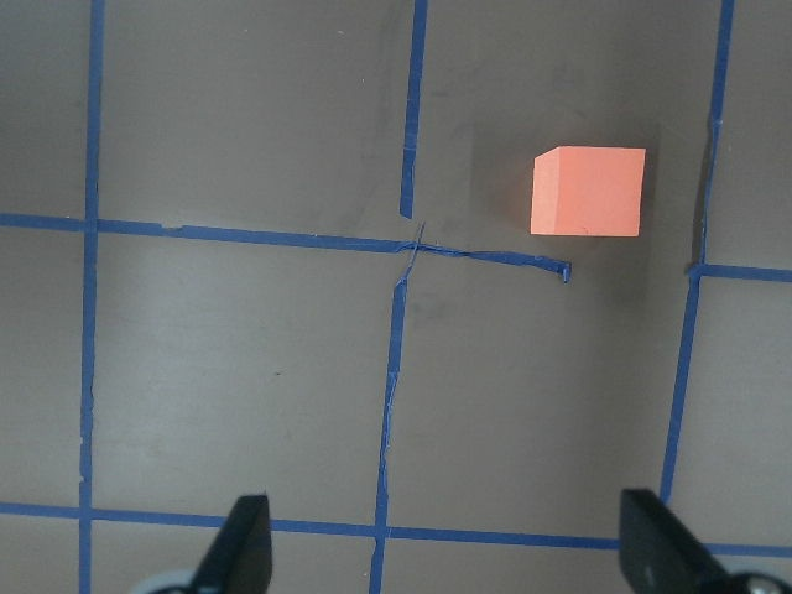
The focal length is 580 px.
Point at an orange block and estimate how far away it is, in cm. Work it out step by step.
Pixel: (587, 186)
Endpoints: (533, 189), (640, 193)
Apparent span = √((640 - 533)² + (193 - 189)²) = 107 px
Actual span ≈ 7.6 cm
Distance = focal length · actual span / apparent span = 580 · 7.6 / 107 = 41.2 cm
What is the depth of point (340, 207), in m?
0.45
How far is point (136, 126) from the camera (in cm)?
43.8
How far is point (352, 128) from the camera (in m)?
0.44
